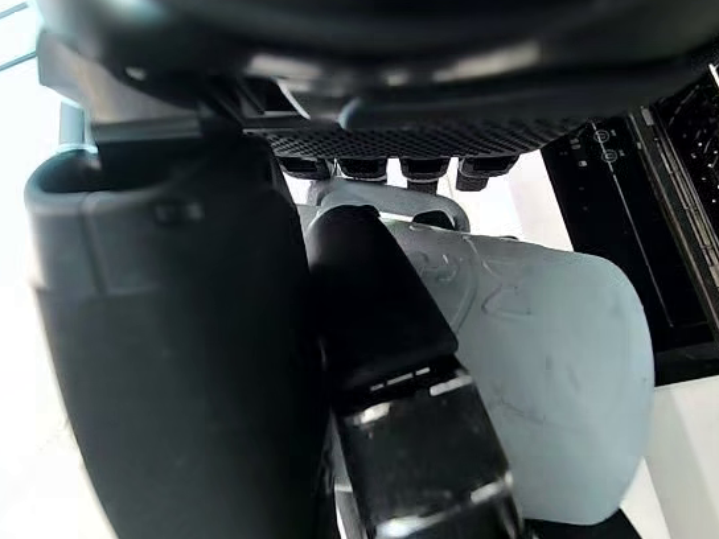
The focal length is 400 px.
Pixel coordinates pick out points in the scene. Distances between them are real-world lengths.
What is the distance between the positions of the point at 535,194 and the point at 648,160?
15.2cm

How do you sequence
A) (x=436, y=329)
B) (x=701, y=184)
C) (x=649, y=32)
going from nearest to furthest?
(x=649, y=32) < (x=436, y=329) < (x=701, y=184)

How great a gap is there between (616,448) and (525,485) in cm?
2.2

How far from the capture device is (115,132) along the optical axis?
1.98 inches

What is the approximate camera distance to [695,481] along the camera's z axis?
13.45 inches

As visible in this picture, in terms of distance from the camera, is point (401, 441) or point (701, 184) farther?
point (701, 184)

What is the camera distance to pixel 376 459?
6.0 centimetres

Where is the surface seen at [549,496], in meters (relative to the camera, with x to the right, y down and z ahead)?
(0.038, 0.045, 0.077)

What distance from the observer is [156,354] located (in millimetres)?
50

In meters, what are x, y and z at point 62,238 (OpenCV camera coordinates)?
(-0.033, -0.003, 0.046)

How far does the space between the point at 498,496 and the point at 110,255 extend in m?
0.060

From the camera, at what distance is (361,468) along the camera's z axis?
60mm

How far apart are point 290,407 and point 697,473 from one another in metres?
0.456

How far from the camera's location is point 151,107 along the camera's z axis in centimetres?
5.2

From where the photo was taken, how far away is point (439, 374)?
0.064 meters

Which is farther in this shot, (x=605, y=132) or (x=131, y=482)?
(x=605, y=132)

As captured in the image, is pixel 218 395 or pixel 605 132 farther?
pixel 605 132

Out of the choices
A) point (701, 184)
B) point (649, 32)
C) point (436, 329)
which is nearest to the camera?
point (649, 32)

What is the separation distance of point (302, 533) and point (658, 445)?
1.400 feet

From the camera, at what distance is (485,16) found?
43mm

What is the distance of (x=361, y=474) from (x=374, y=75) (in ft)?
0.184

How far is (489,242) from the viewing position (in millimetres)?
92

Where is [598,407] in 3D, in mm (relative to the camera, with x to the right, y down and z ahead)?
(51, 29, 82)
